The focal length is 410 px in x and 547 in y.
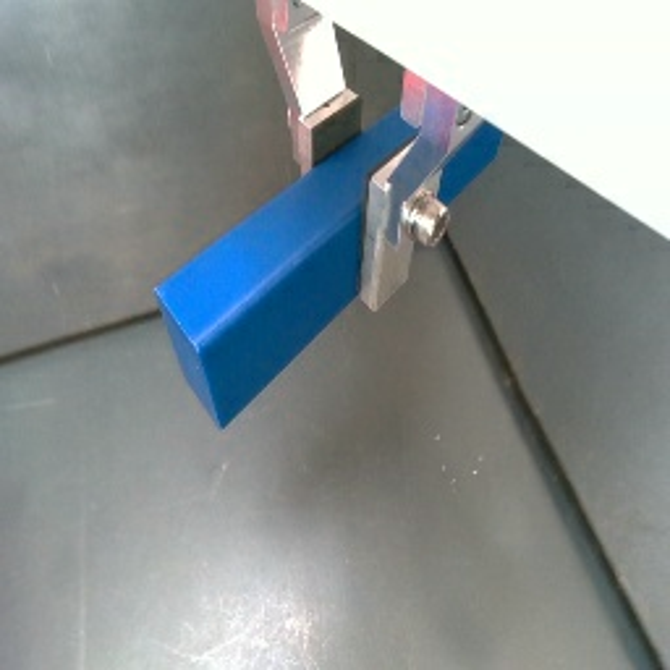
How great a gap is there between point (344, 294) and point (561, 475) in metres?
0.167

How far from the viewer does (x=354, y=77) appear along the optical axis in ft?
0.859

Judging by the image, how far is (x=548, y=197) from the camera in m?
0.244

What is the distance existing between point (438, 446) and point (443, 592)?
2.29 inches

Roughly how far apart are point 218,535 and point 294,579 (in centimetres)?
4.3

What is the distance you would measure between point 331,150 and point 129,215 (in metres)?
0.164

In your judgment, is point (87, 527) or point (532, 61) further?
point (87, 527)

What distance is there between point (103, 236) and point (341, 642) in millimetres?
218

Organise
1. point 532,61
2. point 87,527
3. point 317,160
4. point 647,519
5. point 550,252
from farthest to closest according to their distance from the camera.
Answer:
1. point 550,252
2. point 87,527
3. point 647,519
4. point 317,160
5. point 532,61

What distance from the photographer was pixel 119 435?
9.29 inches

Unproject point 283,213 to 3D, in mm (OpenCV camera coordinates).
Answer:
(-13, -28, 125)

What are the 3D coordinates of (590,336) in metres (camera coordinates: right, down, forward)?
(0.141, -0.001, 0.218)

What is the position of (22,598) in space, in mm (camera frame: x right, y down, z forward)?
(-150, 96, 200)

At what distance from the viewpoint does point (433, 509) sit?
0.218 m

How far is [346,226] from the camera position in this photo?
0.125 metres

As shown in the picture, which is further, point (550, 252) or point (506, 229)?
point (506, 229)

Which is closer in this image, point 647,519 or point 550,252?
point 647,519

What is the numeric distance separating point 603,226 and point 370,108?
147 mm

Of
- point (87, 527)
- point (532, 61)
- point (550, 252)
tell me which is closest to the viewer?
point (532, 61)

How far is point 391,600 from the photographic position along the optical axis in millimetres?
200

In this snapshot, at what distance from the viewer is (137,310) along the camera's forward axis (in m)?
0.262

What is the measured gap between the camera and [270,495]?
0.221 m

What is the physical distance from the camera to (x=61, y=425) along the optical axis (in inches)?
9.39
